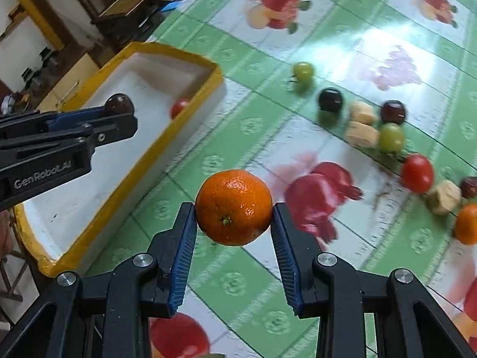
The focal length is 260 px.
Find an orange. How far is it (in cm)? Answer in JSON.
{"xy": [234, 203], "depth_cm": 10.9}
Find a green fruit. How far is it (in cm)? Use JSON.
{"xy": [391, 135], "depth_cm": 20.0}
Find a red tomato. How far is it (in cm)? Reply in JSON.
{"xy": [417, 175], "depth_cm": 17.3}
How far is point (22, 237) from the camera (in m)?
0.22
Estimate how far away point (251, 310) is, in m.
0.18
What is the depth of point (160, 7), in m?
1.31
